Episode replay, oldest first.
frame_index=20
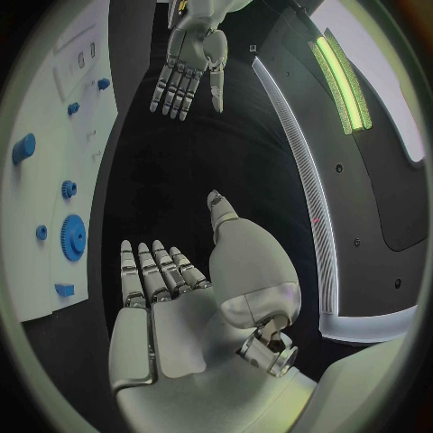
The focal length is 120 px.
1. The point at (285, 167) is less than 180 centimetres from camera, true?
yes
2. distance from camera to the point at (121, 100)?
approx. 24.9 centimetres
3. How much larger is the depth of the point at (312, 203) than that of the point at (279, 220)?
approx. 18.5 centimetres
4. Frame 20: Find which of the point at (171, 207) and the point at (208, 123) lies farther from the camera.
the point at (208, 123)
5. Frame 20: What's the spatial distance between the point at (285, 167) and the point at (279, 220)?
approx. 54.3 centimetres
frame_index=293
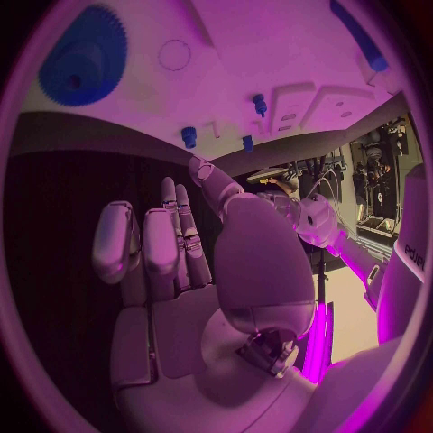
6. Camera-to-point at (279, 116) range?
approx. 14.1 centimetres
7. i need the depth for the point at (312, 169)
approx. 64.3 centimetres
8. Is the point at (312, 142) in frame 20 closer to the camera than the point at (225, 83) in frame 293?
no
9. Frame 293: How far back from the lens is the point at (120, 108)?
approx. 7.7 centimetres
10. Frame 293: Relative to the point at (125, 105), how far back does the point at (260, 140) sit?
approx. 16.9 centimetres
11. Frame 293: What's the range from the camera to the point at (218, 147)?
approx. 24.8 centimetres
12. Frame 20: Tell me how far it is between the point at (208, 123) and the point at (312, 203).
approx. 128.4 centimetres
